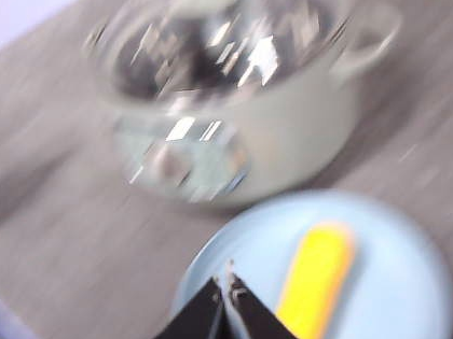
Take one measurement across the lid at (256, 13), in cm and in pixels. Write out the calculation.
Real size ≈ 24.3 cm
Opposite edges: (92, 39), (347, 0)
Size in pixels = √((347 − 92)² + (39 − 0)²) = 258 px
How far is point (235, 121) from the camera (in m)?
0.376
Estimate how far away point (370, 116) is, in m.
0.512
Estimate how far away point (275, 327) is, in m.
0.099
